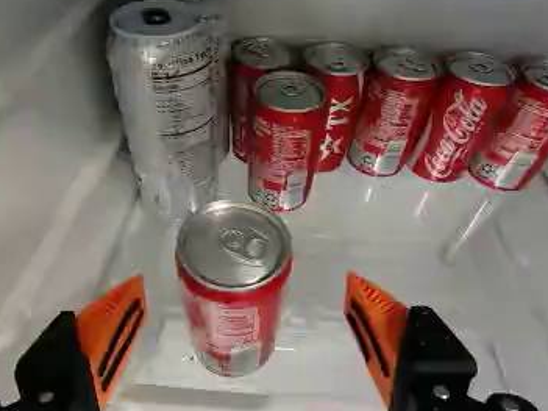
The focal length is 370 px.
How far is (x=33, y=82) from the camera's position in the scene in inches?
6.56

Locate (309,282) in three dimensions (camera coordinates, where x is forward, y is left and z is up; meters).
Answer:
(0.478, -0.046, -0.100)

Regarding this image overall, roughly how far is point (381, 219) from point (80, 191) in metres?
0.337

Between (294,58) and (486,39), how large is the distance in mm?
156

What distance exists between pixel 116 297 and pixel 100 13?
0.576 ft

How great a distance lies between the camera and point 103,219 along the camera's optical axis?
254 millimetres

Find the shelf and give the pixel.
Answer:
(341, 272)

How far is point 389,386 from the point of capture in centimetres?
13.6

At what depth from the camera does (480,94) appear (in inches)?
11.78

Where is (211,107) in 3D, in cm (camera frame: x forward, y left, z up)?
(25.3, 4.3, 6.6)

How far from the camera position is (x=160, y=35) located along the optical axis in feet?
0.661

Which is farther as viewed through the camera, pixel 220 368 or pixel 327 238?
pixel 327 238

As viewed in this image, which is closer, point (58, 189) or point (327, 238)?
point (58, 189)

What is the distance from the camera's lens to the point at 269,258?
0.550 ft

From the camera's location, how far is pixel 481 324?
438mm

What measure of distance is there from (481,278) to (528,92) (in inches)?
9.42

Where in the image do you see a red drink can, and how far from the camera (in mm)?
(231,303), 163 mm

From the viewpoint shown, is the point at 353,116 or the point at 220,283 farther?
the point at 353,116

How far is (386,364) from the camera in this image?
14.1 cm
